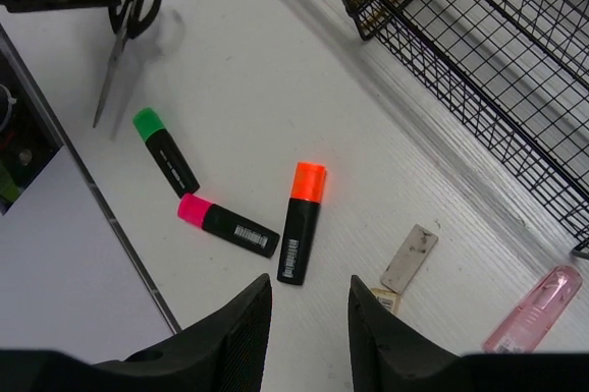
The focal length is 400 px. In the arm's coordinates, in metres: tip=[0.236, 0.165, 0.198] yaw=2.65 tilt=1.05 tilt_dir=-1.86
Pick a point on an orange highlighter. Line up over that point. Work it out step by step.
Orange highlighter: pixel (302, 226)
Spot straight below the gripper: (389, 289)
Gap right in the picture ≈ -0.072 m
Gap up in the picture ≈ 0.051 m
Picture right, in the arm's axes = (cos(yaw), sin(yaw)) = (cos(2.65), sin(2.65)) = (-0.882, 0.472)
Picture up, in the arm's axes = (-sin(yaw), cos(yaw)) = (-0.472, -0.882)
Move = gap right × picture right + gap up × picture up = -0.072 × (-0.882, 0.472) + 0.051 × (-0.472, -0.882) = (0.039, -0.079) m
Goal = tip + move = (0.236, 0.165) + (0.039, -0.079) = (0.275, 0.086) m
Distance to move = √(0.039² + (-0.079)²) = 0.088 m
Lined up before the move (within 0.02 m)? 0.088 ≥ 0.02, so no
